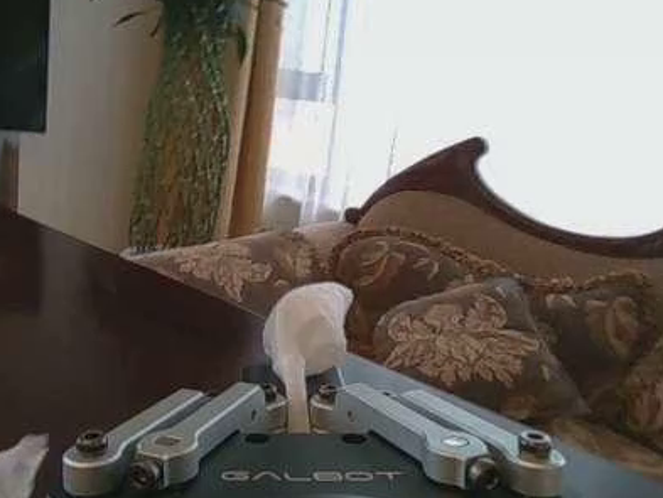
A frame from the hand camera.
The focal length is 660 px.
1. The surface at column 344, row 272 and the surface at column 12, row 146: which is further from the camera?
surface at column 12, row 146
2. How far is the surface at column 378, row 122 from where the picture was taken in feet? Roughly is fine. Just the number.
8
3. distance camera the surface at column 613, row 117
(in feet) Roughly is fine. Just the number.
7
4. What's the z-distance of the surface at column 503, row 242 from the camera in feet? Roughly is fine. Just the number.
5
5. How far is the surface at column 476, row 105 from where the picture was taken in feet? Roughly is fine. Just the number.
8
6. Straight-line distance, the surface at column 613, row 117 to the surface at column 344, row 272 in feet? Roughly is fine. Just the number.
3
7. Give me the depth of the surface at column 103, row 130. (in feet) Roughly is fine. Just the number.
9
8. What is the true 3D distance from the surface at column 503, row 242 to the surface at column 103, row 130 in feet? Roughly is fine. Just the number.
6
